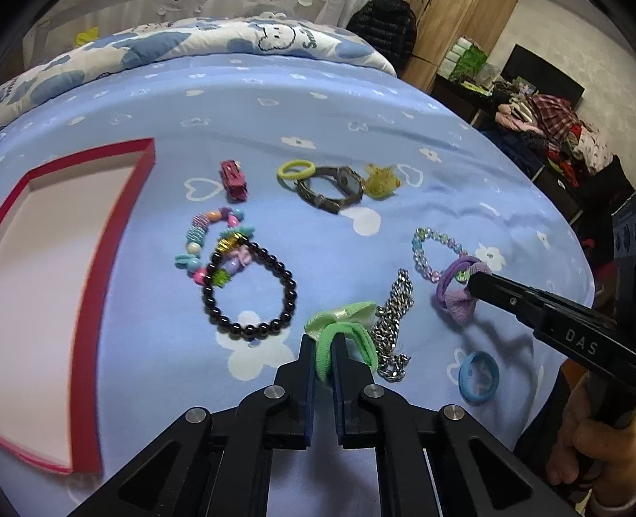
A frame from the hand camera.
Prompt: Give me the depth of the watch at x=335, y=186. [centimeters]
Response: Depth: 21.2 cm.

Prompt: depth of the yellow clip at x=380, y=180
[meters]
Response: I'd estimate 0.212 m.

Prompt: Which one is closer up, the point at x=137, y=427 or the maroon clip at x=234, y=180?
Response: I'd say the point at x=137, y=427.

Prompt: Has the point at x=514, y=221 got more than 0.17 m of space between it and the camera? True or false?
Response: true

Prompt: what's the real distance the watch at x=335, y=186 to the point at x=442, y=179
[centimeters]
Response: It comes to 14.4 cm.

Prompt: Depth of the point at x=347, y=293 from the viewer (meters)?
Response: 0.141 m from the camera.

